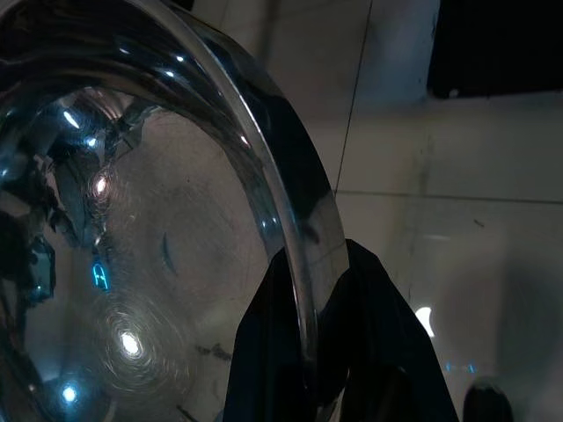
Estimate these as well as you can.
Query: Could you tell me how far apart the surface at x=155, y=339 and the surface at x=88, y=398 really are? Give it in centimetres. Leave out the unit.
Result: 4.1
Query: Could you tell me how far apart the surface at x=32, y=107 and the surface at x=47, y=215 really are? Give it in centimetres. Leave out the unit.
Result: 4.4
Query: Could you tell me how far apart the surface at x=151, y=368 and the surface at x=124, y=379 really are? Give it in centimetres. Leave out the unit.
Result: 1.5
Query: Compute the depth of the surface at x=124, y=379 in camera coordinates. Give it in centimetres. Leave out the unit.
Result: 14.4
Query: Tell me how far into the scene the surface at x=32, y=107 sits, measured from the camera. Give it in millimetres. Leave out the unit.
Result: 135
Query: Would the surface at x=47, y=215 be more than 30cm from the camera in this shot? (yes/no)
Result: No
